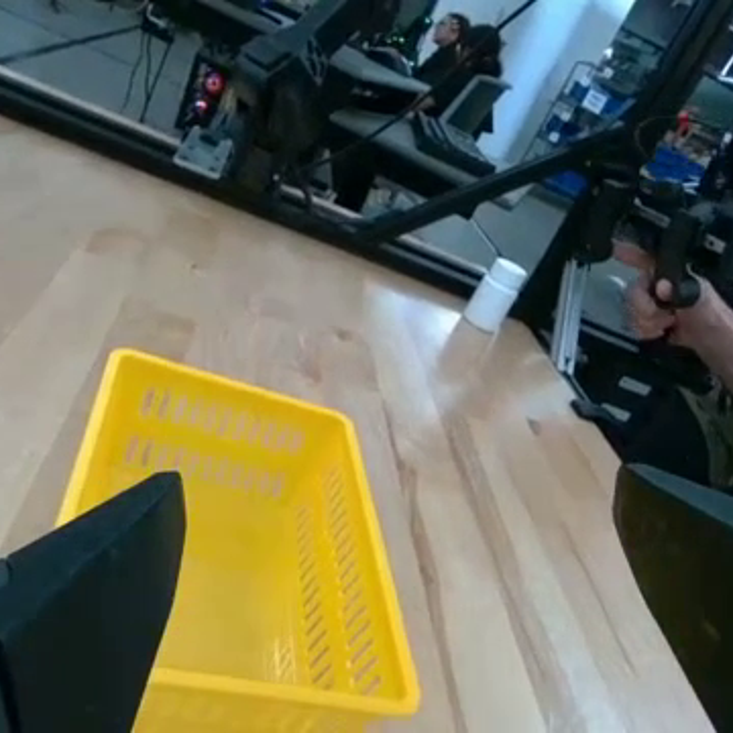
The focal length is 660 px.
> If I want the fingers aimed exactly at the basket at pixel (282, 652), how do I shift them without going forward?
1.2 inches left and 5.4 inches down.
> Would the basket remain out ahead of the end effector after it moves 8 inches forward?
No.
